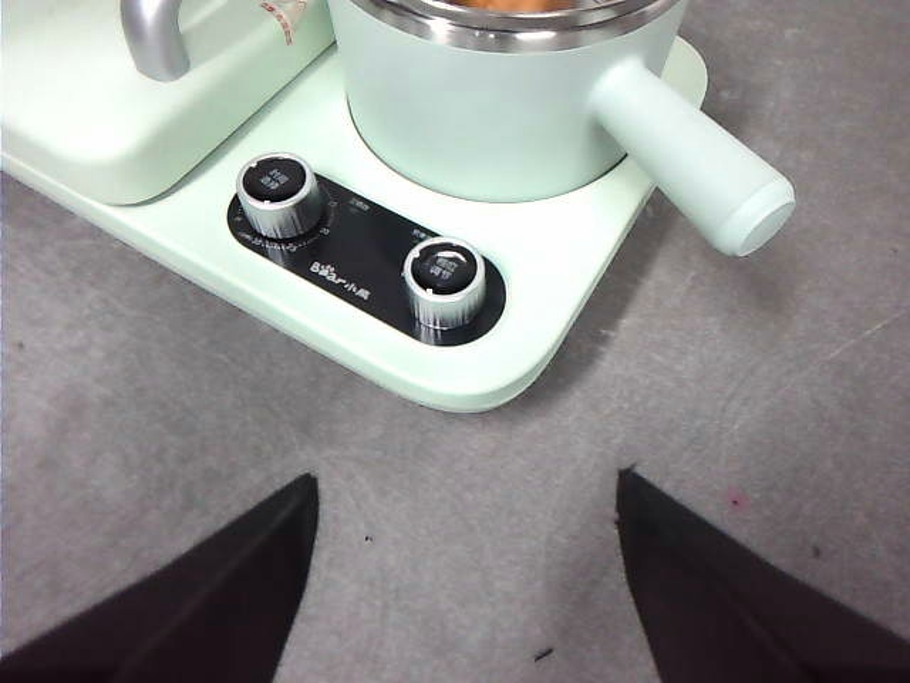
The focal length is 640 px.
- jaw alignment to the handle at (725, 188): 8.8 centimeters right / 4.1 centimeters up.
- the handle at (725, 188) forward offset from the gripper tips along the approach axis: 11.9 centimeters.
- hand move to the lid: 0.3 centimeters right / 9.3 centimeters up / 14.6 centimeters forward.
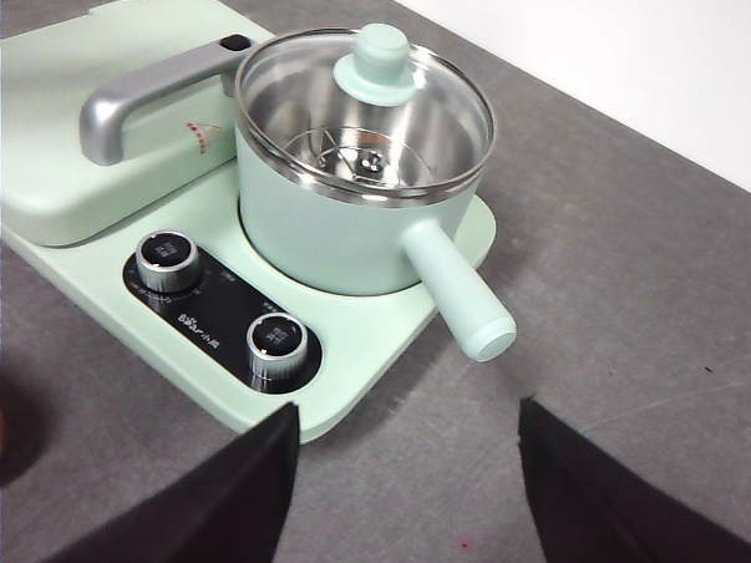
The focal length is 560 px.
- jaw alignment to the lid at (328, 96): 5.4 centimeters left / 5.3 centimeters up.
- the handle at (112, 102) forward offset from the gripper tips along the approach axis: 23.2 centimeters.
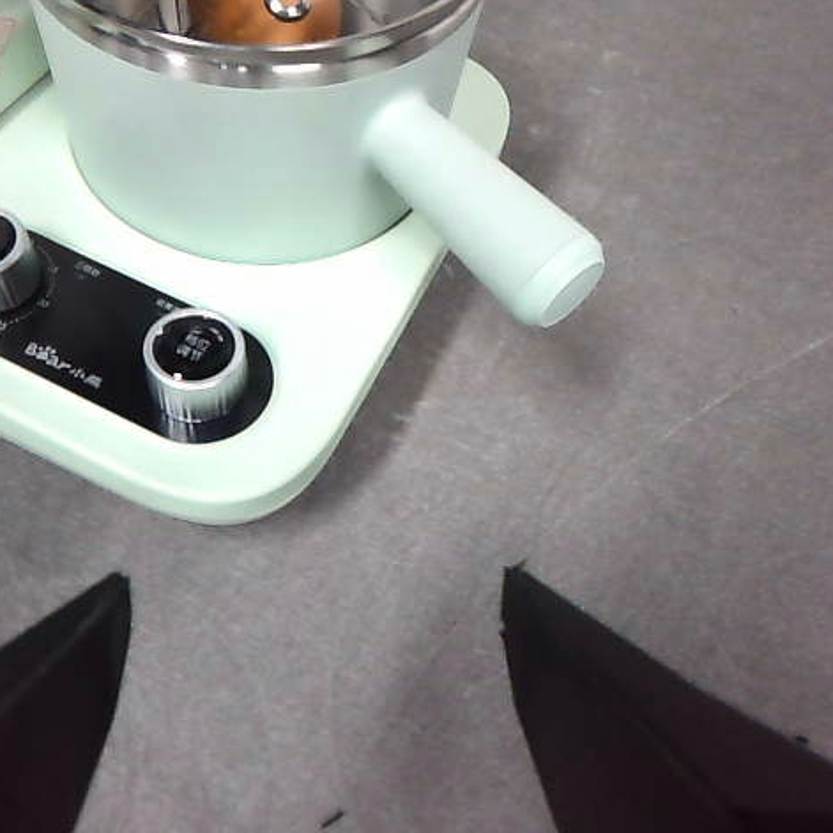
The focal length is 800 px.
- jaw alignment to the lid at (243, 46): 2.1 centimeters left / 8.5 centimeters up.
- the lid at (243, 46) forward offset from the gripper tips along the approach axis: 14.7 centimeters.
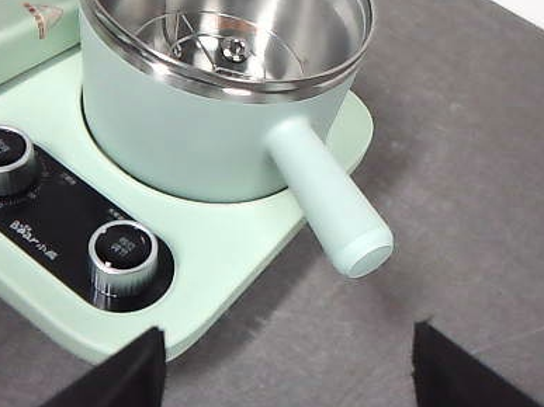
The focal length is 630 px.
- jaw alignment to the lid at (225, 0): 3.5 centimeters left / 4.5 centimeters up.
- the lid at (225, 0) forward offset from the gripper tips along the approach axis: 26.5 centimeters.
